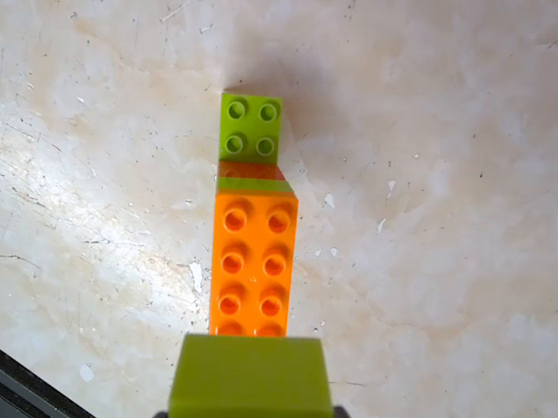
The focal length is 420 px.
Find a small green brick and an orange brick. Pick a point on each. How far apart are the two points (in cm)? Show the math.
Small green brick: pixel (248, 139), depth ≈ 22.1 cm
Orange brick: pixel (253, 217), depth ≈ 16.3 cm
Offset across the image ≈ 3.5 cm
Depth offset = 22.1 − 16.3 = 5.8 cm
Straight-line distance = √(offset across the image² + depth offset²) = √(3.5² + 5.8²) = 6.8 cm
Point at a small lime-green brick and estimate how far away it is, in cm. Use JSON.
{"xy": [248, 410], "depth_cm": 8.3}
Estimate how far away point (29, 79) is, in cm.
26.5
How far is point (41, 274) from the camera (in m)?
0.293
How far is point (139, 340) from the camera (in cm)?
30.8
